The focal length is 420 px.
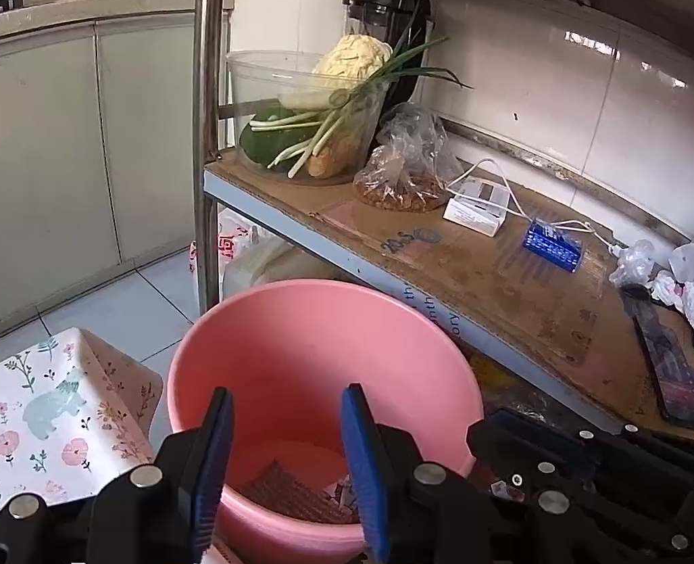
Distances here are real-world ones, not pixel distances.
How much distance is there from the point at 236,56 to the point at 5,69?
0.540m

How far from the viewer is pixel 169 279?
43.54 inches

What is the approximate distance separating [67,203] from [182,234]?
1.311ft

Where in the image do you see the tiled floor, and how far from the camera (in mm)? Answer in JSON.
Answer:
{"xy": [131, 314], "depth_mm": 977}

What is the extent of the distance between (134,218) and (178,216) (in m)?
0.148

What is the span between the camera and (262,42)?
90.4 centimetres

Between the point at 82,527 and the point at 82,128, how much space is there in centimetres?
96.9

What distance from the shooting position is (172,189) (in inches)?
41.84

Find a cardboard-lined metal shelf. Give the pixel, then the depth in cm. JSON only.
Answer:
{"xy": [517, 293], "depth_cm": 39.5}

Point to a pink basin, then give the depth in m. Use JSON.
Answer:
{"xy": [314, 348], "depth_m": 0.395}

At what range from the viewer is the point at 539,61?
56.7 centimetres

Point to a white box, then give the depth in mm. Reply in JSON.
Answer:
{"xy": [476, 206], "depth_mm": 471}

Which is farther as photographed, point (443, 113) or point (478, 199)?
point (443, 113)

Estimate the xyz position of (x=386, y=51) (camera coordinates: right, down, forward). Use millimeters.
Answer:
(59, -293, 473)

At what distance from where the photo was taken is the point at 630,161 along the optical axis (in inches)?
21.26

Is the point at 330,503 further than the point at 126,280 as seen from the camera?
No

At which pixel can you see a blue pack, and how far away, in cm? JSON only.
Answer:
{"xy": [553, 246], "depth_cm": 44.9}

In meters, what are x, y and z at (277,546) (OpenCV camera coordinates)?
(-0.043, 0.183, 0.243)

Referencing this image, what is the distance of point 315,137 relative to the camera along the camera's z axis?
1.576 ft

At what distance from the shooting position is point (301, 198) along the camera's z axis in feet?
1.617

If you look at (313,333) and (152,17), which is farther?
(152,17)

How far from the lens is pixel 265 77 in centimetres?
43.1

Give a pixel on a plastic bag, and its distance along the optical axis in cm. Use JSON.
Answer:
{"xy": [405, 166], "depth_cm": 52.0}
